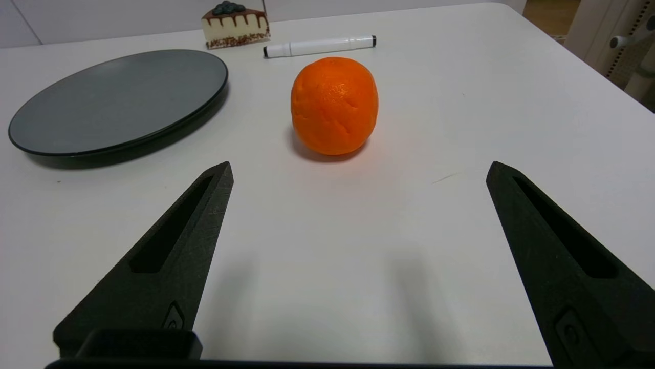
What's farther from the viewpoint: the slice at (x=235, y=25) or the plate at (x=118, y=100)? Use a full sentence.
Of the two, the slice at (x=235, y=25) and the plate at (x=118, y=100), the farther is the slice.
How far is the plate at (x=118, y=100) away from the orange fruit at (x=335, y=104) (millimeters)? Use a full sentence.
The actual distance between the plate at (x=118, y=100) and the orange fruit at (x=335, y=104) is close to 292 millimeters.
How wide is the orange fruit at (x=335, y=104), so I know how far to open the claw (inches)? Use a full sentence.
The orange fruit at (x=335, y=104) is approximately 2.8 inches in width.
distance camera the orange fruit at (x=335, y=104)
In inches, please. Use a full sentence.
The orange fruit at (x=335, y=104) has a depth from the camera of 10.0 inches.
